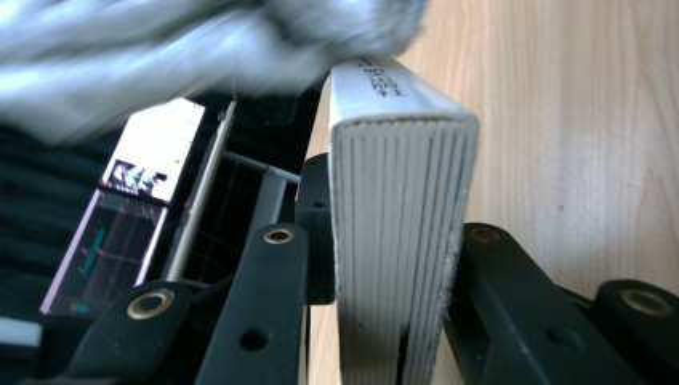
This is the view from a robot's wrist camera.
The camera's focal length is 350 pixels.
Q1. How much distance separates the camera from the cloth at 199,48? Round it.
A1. 10 centimetres, roughly.

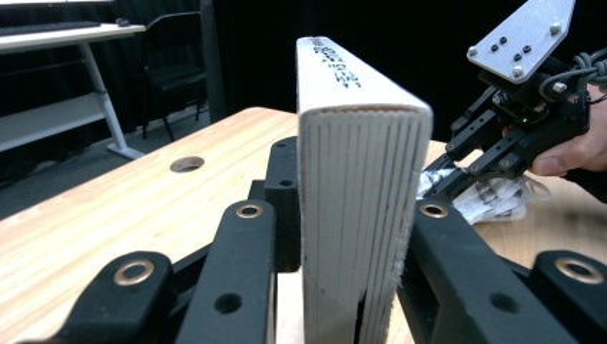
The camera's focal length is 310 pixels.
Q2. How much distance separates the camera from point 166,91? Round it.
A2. 177 centimetres, roughly.

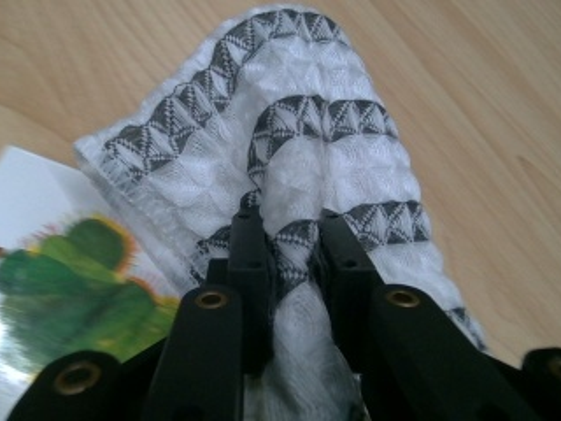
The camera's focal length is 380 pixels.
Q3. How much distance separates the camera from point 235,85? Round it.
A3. 13 centimetres, roughly.

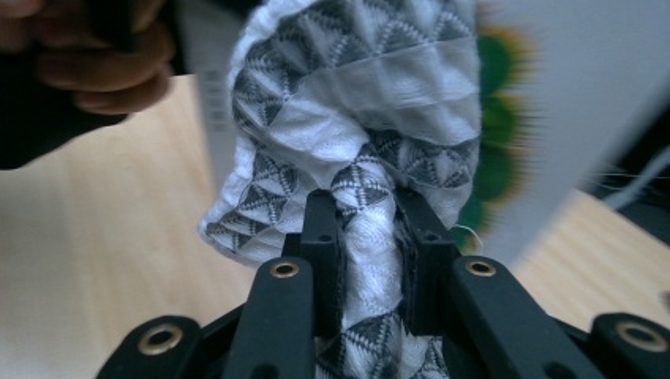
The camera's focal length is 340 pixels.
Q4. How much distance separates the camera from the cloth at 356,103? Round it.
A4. 8 centimetres, roughly.

